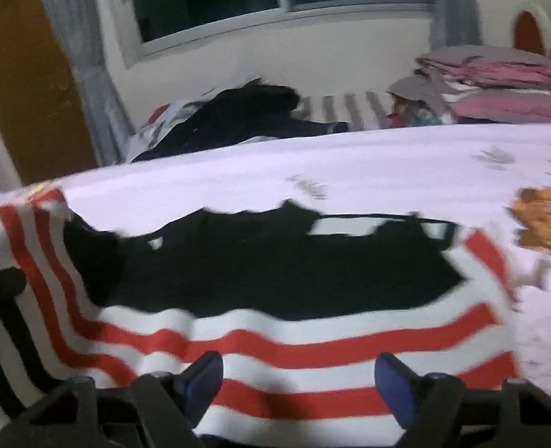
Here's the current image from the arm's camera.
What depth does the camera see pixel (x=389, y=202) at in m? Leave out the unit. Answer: 0.339
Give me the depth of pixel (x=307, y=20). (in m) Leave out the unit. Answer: 1.609
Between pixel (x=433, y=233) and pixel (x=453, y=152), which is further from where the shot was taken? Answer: pixel (x=453, y=152)
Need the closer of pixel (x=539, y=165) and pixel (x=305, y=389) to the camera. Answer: pixel (x=305, y=389)
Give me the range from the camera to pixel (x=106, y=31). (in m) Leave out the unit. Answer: 1.681
